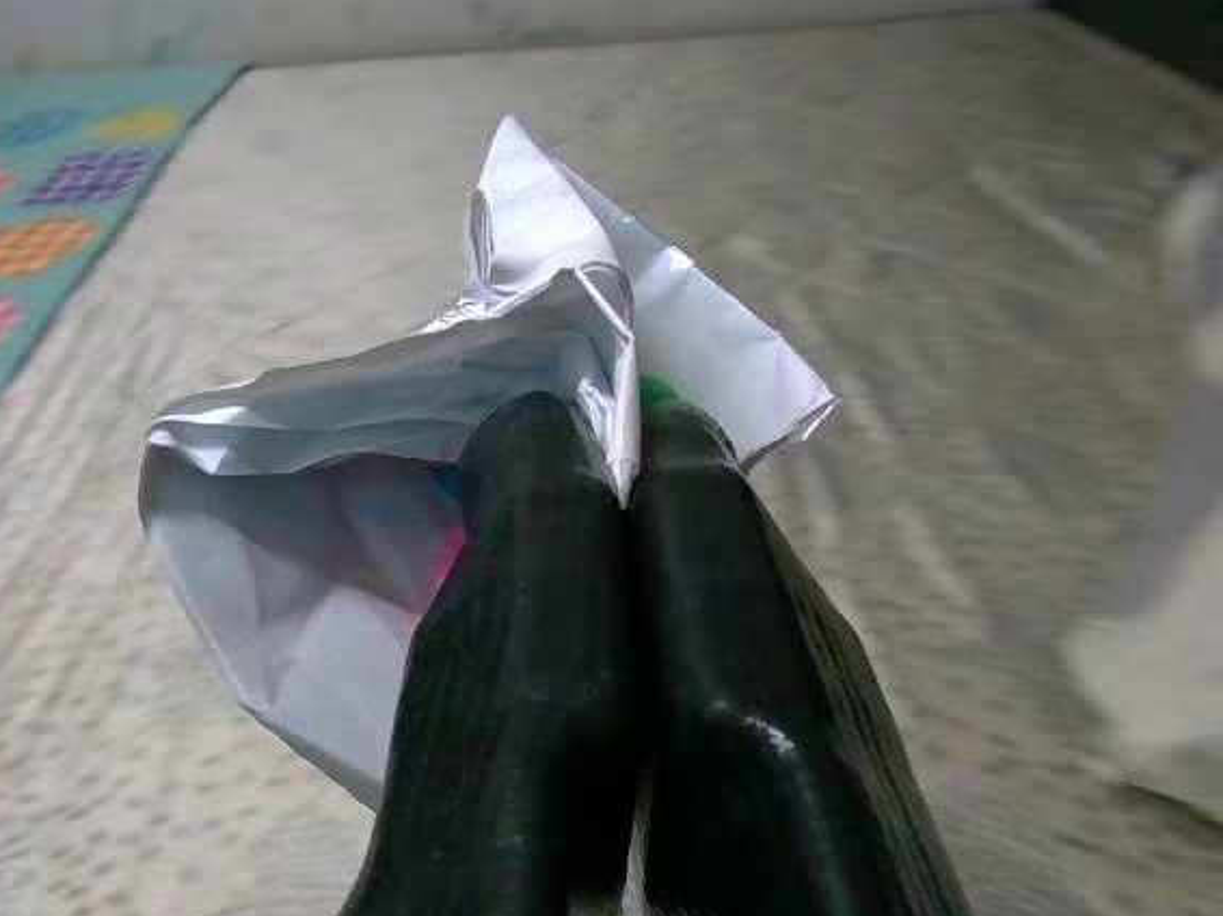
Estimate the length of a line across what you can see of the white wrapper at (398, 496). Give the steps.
Real size ≈ 8.0 cm
Opposite edges: (214, 654), (682, 253)
Apparent size = √((682 − 214)² + (654 − 253)²) = 616 px
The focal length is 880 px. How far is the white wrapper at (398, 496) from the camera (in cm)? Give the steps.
Depth = focal length × real size / apparent size = 880 × 8.0 / 616 = 11.4 cm
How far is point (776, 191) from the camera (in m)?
0.86
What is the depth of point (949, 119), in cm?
96.7
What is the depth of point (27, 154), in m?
1.05
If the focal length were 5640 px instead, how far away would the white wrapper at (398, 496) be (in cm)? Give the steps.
Depth = focal length × real size / apparent size = 5640 × 8.0 / 616 = 73.2 cm
